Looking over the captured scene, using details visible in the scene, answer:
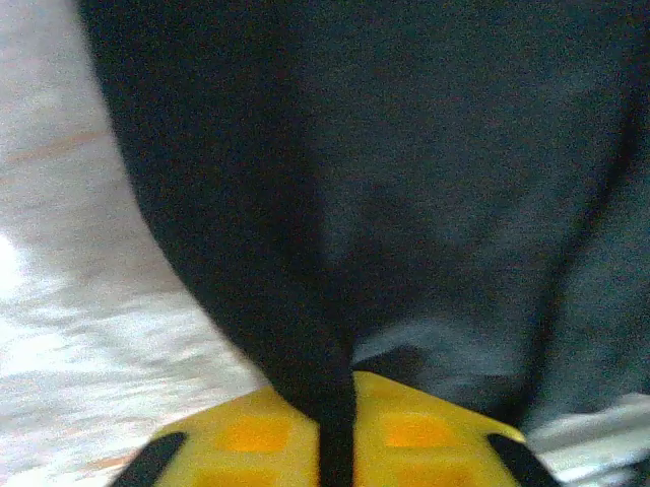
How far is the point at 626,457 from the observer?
219 millimetres

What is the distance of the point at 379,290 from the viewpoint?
0.315ft

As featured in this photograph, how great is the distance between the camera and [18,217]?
0.066 m

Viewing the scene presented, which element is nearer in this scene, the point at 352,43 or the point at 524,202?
the point at 352,43

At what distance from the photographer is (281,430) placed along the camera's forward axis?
0.070 meters

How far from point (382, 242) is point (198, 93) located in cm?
4.9

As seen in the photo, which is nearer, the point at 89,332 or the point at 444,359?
the point at 89,332

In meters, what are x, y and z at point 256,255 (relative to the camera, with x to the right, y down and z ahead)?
(-0.015, 0.002, 0.080)

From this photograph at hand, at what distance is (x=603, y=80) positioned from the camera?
0.099 m

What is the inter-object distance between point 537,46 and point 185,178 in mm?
82

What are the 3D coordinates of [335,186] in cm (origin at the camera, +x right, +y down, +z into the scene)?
(0.1, -1.2, 8.3)

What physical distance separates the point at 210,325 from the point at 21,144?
0.048 metres

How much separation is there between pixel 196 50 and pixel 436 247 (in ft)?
0.220

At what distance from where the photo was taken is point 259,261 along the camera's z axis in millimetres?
80

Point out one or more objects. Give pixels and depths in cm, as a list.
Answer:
- black t-shirt (427, 183): 9.1 cm

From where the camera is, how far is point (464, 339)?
0.362 feet

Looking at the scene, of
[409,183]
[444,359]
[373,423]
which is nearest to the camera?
[373,423]

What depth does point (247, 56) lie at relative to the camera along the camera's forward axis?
69 millimetres
